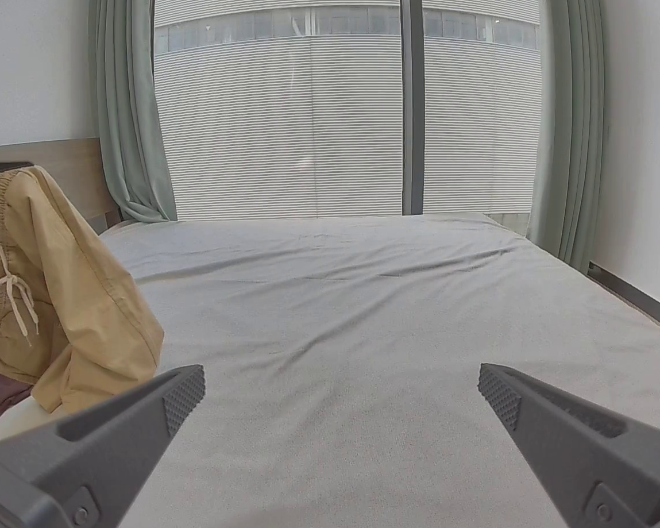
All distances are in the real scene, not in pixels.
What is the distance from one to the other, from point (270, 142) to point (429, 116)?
83.0cm

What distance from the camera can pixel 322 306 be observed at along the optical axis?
0.714 meters

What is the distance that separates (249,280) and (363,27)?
137.5 cm

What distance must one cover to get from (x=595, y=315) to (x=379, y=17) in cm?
160.0

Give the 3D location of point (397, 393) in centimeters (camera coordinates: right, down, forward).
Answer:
(10.5, 20.8, 45.6)

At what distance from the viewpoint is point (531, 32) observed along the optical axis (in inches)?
43.34

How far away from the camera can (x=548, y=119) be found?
118.2 centimetres

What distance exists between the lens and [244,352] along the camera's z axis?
565 millimetres

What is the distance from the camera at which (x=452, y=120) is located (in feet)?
4.324

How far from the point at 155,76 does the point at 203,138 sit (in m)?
0.462

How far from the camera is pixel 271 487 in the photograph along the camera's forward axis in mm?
326

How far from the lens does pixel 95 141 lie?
47.33 inches

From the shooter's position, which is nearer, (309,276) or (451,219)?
(309,276)

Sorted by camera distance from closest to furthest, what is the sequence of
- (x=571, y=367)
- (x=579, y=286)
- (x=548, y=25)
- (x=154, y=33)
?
(x=571, y=367)
(x=579, y=286)
(x=548, y=25)
(x=154, y=33)

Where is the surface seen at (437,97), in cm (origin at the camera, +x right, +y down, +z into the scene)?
(53.8, -81.4, 127.8)

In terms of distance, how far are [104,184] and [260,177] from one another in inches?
33.27

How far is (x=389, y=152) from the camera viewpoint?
4.864ft

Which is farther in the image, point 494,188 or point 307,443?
point 494,188

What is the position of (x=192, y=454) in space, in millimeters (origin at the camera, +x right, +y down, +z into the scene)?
(-190, 269, 365)

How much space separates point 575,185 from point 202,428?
1846 mm

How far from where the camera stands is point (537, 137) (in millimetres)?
1326

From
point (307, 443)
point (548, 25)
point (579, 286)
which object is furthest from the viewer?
point (548, 25)
